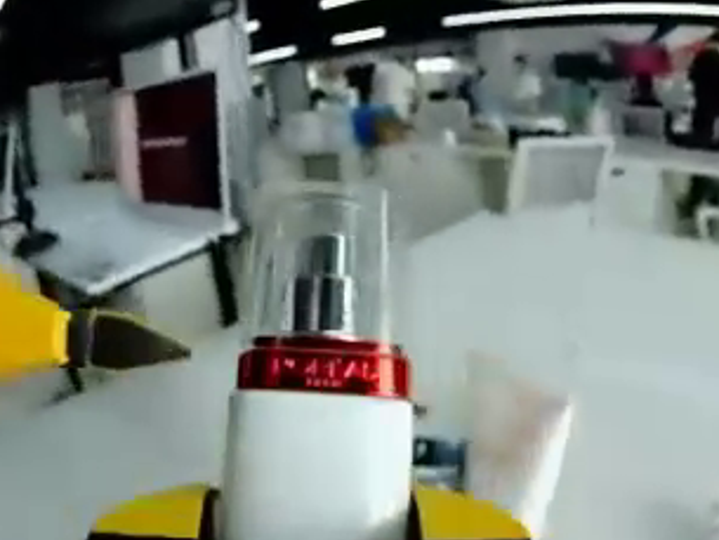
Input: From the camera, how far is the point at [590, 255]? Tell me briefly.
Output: Its depth is about 34.4 in.
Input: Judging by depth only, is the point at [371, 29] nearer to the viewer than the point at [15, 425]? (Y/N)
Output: N.
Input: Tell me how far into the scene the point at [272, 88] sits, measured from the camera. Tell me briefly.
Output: 180.9 in from the camera.
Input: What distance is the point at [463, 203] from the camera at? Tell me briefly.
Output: The camera is 114.3 in from the point at [463, 203].
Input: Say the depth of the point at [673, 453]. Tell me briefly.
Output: The camera is 14.3 in from the point at [673, 453].
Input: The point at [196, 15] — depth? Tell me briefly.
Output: Roughly 21.7 in from the viewpoint.
